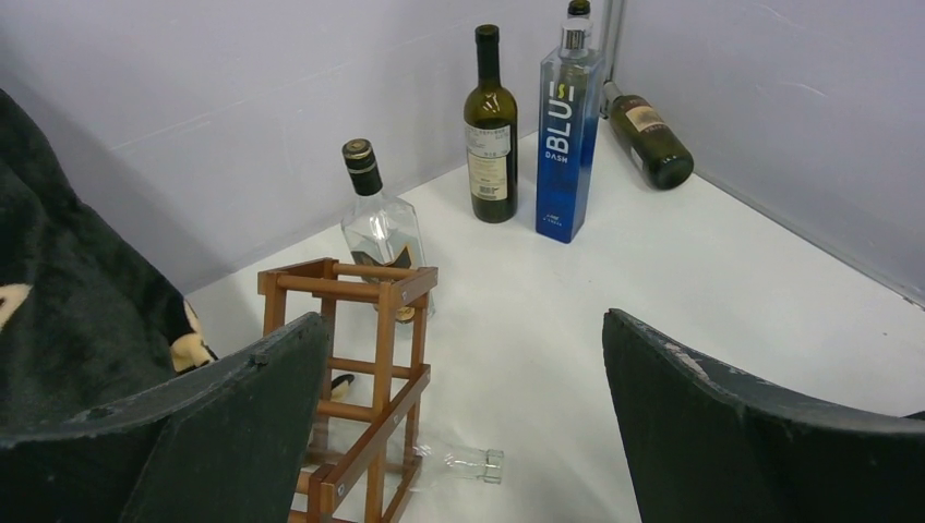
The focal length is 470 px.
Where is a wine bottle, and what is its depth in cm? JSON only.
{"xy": [663, 158], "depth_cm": 73.6}
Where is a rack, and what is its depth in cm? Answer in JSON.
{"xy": [393, 288], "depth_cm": 38.2}
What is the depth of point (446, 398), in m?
0.57
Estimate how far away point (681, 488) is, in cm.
9.5
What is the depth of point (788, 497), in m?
0.06
